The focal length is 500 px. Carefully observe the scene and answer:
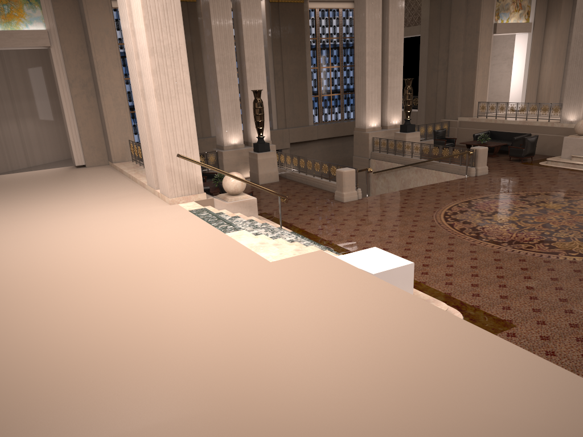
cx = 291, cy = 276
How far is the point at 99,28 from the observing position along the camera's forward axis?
1320 centimetres

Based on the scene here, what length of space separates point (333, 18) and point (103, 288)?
23401 millimetres

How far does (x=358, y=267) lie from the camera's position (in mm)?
6492

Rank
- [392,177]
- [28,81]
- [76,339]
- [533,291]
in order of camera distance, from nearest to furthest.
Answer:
[76,339] → [533,291] → [392,177] → [28,81]

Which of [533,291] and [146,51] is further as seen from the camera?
[146,51]

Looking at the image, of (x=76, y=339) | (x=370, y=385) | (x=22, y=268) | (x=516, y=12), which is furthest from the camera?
(x=516, y=12)

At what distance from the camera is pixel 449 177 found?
1585cm

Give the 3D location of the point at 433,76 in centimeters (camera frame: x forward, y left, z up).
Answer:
(2192, -621, 872)

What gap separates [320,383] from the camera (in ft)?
12.7

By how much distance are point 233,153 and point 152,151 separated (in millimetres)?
6464

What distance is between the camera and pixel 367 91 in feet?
61.0

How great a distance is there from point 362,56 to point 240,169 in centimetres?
636

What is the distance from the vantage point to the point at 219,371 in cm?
410

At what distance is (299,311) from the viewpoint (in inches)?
199

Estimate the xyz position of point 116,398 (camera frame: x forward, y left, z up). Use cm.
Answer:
(384, 133, -94)

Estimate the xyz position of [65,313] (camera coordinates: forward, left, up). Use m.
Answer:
(5.32, 2.40, -0.40)

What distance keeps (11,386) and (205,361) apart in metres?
1.57

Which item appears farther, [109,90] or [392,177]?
[392,177]

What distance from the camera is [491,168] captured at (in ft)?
52.8

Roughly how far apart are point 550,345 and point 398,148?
1300cm

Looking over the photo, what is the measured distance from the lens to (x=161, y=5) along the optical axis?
8583mm

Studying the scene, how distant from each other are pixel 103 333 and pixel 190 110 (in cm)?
579

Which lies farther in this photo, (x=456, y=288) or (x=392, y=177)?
(x=392, y=177)
